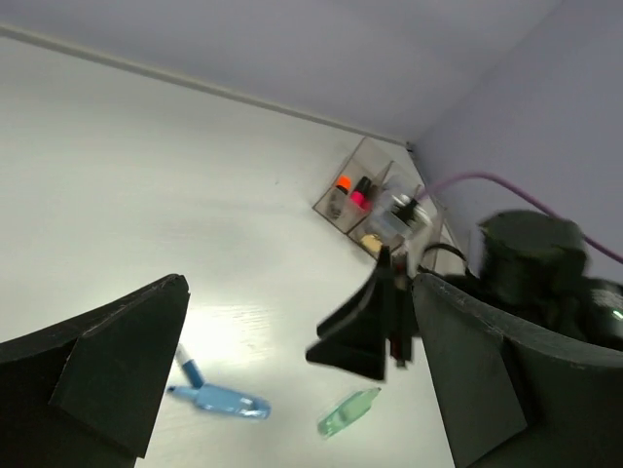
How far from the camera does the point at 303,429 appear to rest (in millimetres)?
460

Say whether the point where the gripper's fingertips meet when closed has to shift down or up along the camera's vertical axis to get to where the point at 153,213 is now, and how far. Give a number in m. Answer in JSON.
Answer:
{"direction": "up", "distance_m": 0.051}

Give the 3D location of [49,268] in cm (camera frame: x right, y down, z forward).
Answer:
(-28.1, 3.1, 39.9)

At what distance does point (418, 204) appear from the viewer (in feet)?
1.087

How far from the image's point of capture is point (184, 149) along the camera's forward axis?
0.590 metres

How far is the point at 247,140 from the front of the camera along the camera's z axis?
682 millimetres

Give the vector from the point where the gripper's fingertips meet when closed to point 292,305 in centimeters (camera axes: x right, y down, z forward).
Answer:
(-2.5, 7.8, 39.7)

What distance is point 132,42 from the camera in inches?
24.14

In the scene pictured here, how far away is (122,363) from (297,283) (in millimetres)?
475

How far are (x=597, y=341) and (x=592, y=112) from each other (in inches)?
25.25

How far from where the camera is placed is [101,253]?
0.437 m

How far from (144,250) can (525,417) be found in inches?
18.44

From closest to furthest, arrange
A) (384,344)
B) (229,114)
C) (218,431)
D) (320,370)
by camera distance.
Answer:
(384,344) → (218,431) → (320,370) → (229,114)

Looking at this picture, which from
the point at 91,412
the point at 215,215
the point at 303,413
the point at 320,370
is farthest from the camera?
the point at 215,215

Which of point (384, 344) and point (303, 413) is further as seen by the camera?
point (303, 413)

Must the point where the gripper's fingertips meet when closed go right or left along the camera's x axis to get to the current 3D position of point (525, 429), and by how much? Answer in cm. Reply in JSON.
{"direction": "right", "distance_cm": 4.6}

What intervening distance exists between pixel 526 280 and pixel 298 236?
1.287ft

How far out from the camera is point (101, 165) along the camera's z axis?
1.629ft

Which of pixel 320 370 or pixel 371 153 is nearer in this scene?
pixel 320 370

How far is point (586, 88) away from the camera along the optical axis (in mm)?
737

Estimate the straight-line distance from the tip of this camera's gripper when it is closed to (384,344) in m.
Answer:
0.214

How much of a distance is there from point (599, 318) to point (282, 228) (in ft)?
1.413

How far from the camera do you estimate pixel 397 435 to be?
530 millimetres

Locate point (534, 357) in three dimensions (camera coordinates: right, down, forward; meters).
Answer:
(0.041, 0.022, 0.070)

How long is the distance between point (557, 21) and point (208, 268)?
860 millimetres

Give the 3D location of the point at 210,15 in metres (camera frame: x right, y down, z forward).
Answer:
(-0.167, -0.363, 0.611)

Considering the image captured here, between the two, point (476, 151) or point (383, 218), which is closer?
point (383, 218)
